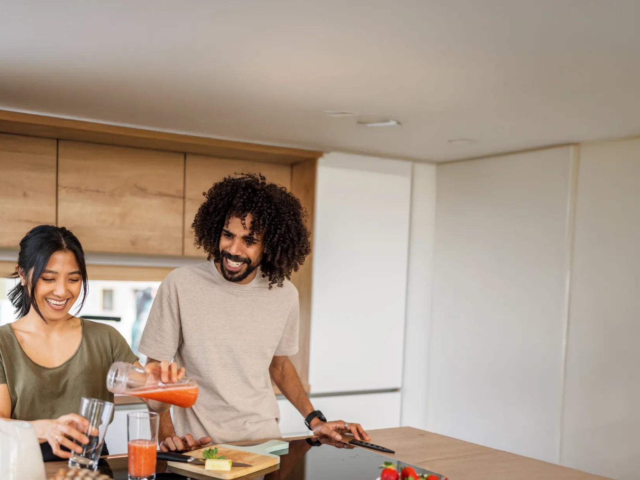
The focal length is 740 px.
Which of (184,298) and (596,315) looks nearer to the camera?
(184,298)

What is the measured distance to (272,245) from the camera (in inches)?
91.6

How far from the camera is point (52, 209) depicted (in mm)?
3693

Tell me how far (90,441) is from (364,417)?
3594mm

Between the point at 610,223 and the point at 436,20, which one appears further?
the point at 610,223

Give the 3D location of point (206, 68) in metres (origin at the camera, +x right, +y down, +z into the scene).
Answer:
(-0.42, -0.63, 2.72)

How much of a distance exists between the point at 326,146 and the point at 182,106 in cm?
127

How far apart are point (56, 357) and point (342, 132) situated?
8.08 feet

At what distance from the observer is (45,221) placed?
371 centimetres

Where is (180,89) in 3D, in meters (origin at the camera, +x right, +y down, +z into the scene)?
(-0.58, -0.63, 3.04)

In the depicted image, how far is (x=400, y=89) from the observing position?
10.0ft

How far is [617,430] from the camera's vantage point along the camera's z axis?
408cm

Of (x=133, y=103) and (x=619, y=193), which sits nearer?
(x=133, y=103)

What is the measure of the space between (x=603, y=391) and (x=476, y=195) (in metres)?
1.39

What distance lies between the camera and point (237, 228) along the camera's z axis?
7.26ft

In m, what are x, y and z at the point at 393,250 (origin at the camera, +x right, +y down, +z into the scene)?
(0.45, 0.07, 4.86)

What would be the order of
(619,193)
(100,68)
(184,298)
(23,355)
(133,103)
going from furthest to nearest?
(619,193), (133,103), (100,68), (184,298), (23,355)

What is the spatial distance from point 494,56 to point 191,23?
1.03 meters

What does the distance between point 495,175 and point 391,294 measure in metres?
0.97

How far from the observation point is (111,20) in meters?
2.16

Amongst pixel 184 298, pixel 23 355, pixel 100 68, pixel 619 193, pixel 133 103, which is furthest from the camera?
pixel 619 193

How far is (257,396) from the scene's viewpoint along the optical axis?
2.21m

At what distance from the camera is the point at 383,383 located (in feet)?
16.0
